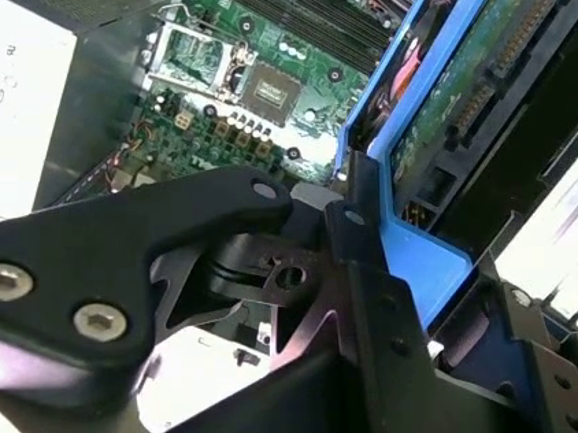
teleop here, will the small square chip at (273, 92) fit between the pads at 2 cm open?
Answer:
no
